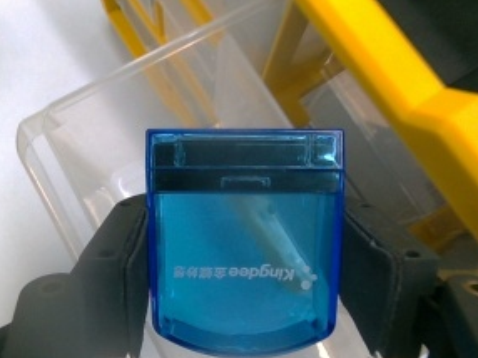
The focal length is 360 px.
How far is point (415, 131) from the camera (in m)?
0.104
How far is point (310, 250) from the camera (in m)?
0.083
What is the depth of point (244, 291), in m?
0.083
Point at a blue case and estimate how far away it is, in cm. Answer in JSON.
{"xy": [246, 186], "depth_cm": 8.2}
